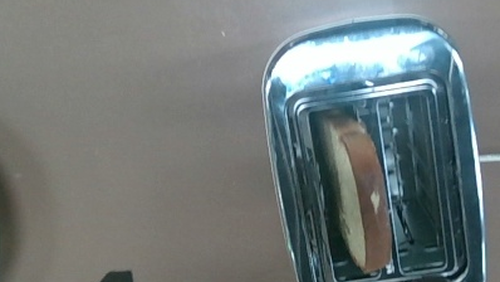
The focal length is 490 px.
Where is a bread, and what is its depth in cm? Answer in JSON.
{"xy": [358, 189], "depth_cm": 31.7}
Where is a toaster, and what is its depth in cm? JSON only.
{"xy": [362, 50], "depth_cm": 35.2}
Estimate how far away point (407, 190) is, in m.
0.460
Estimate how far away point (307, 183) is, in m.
0.372
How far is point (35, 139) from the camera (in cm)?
55.6
